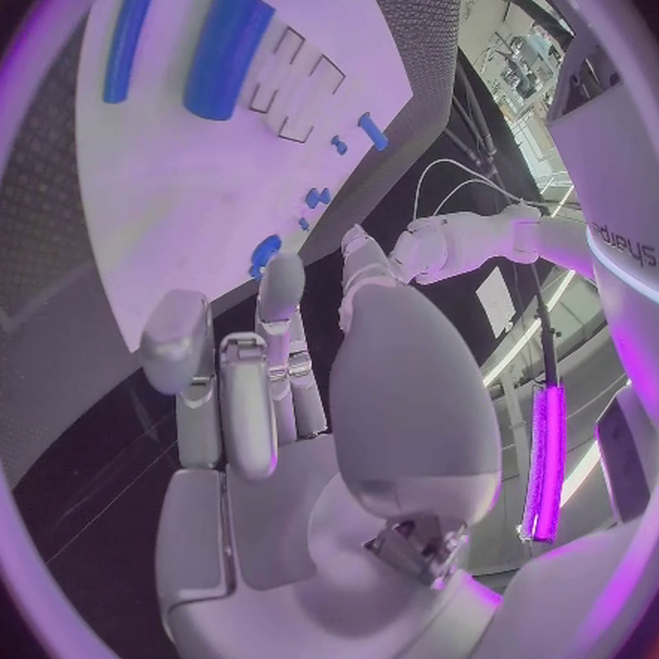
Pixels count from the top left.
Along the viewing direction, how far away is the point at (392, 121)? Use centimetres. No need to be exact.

The point at (392, 121) appears at a camera distance of 27 cm.

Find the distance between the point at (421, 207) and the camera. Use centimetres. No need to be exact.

Relative to the camera, the point at (421, 207) sits at a depth of 71 cm.

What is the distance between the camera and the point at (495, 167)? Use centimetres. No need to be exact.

The distance from the camera to the point at (495, 167) is 47 cm.

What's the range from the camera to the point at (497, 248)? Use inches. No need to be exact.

Relative to the camera, the point at (497, 248) sits at a depth of 14 in.

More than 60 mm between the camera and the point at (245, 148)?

yes

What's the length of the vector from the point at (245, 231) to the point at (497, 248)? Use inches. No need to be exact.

Measured point to point, the point at (245, 231) and the point at (497, 248) are 21 in apart.

